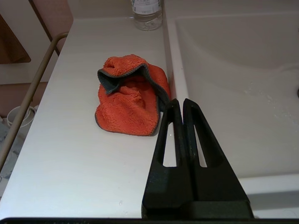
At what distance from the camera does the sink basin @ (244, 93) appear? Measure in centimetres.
Maybe 40 centimetres.

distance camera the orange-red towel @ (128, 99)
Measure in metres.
It's about 0.28 metres away.

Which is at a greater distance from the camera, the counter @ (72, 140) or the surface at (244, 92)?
My answer is the surface at (244, 92).

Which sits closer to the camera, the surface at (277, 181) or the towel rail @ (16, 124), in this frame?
The closer one is the surface at (277, 181).

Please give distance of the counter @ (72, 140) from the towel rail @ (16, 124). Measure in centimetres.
Just about 12 centimetres.

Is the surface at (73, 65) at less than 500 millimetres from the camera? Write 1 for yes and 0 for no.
1

